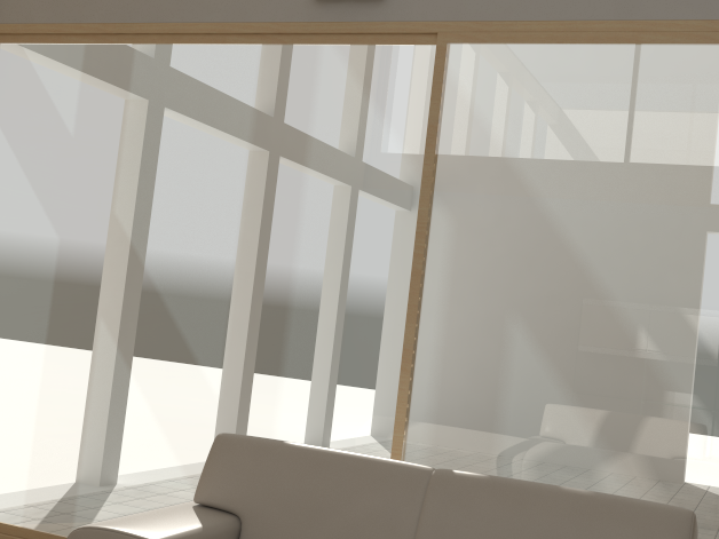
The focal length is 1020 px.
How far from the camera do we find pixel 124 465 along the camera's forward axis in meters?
5.00

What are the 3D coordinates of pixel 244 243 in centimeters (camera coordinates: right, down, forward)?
(-55, -13, 485)

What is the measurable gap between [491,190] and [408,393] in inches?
37.6

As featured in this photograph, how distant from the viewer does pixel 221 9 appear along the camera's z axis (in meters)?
5.00

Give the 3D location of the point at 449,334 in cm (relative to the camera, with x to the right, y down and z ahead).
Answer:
(39, 28, 439)

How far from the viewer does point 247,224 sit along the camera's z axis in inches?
191

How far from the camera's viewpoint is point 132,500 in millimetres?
4965

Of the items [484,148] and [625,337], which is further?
[484,148]

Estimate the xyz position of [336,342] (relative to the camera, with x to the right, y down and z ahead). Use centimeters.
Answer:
(-11, 33, 462)

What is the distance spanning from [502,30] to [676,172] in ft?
3.25

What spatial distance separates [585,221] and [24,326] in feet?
9.63

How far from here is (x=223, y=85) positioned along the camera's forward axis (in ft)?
16.3

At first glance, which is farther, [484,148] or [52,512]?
[52,512]

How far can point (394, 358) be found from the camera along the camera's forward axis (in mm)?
4507

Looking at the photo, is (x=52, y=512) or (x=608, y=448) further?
(x=52, y=512)

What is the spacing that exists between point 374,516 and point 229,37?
258 cm

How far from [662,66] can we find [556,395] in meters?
1.42

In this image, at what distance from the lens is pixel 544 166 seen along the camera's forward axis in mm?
4293

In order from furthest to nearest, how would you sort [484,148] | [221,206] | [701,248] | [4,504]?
[4,504]
[221,206]
[484,148]
[701,248]

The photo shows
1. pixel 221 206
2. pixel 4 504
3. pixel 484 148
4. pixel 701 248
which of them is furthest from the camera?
pixel 4 504

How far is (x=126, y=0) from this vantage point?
5.22 meters

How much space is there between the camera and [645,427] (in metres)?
4.04

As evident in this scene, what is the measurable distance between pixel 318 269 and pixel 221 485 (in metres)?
1.27
